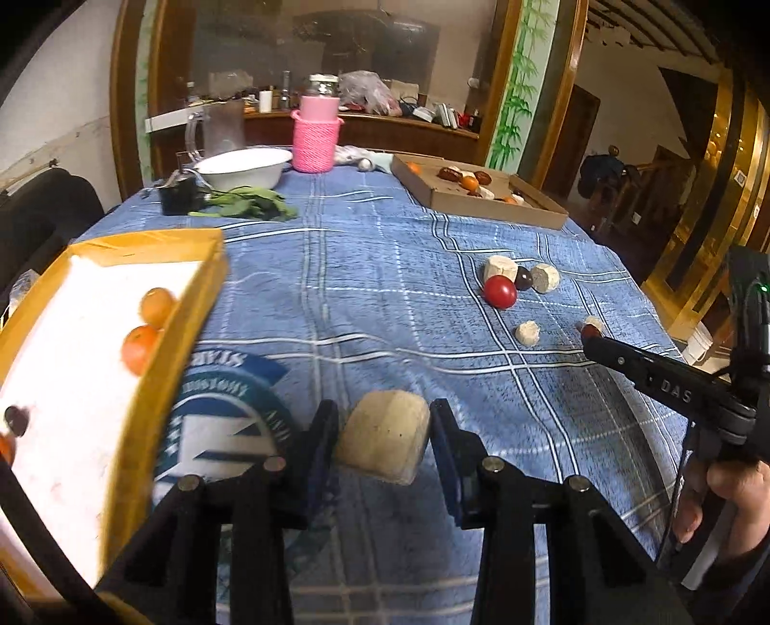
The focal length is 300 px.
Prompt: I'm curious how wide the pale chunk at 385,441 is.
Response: Around 3.0 cm across.

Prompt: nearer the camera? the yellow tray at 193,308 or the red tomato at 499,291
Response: Looks like the yellow tray.

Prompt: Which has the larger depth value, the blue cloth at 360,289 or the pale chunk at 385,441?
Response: I think the blue cloth.

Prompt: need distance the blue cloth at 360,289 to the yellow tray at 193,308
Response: It's about 13.6 cm.

